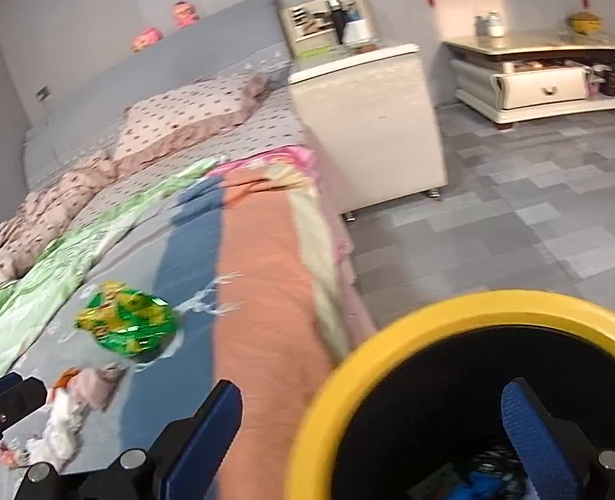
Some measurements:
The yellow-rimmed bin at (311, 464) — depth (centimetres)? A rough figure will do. Its depth is about 21 cm.
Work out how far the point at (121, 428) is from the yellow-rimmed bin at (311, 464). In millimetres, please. Estimated: 239 mm.
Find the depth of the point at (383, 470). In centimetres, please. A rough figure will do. I'd estimate 27 cm.
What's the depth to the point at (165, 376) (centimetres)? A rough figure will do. Approximately 36 cm.
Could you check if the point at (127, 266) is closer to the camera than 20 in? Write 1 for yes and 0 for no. 0
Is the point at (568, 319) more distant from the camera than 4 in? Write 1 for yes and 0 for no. 1
